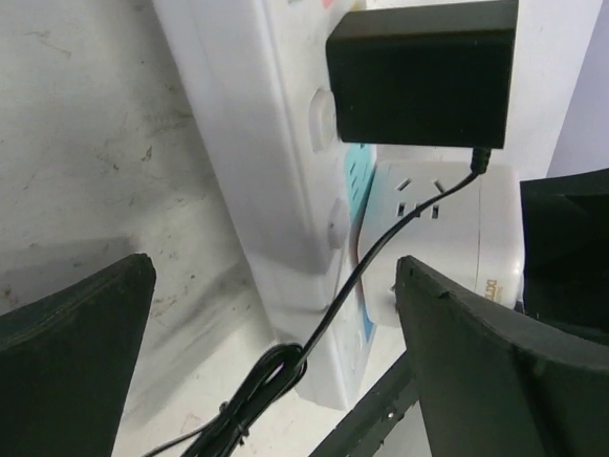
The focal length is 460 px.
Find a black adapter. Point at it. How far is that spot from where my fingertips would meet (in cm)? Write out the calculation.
Where the fingertips would meet: at (272, 262), depth ≈ 14.9 cm
Black adapter: at (422, 69), depth ≈ 11.9 cm
Ahead = object depth - fingertip depth = 11.9 - 14.9 = -3.0 cm
Right of the fingertips ≈ 4.1 cm
Down from the fingertips ≈ -5.4 cm
Total distance = sqrt(ahead^2 + right^2 + down^2) = sqrt((-3.0)^2 + 4.1^2 + (-5.4)^2) = 7.4 cm
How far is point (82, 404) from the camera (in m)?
0.100
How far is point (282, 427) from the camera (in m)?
0.300
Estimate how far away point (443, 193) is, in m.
0.174
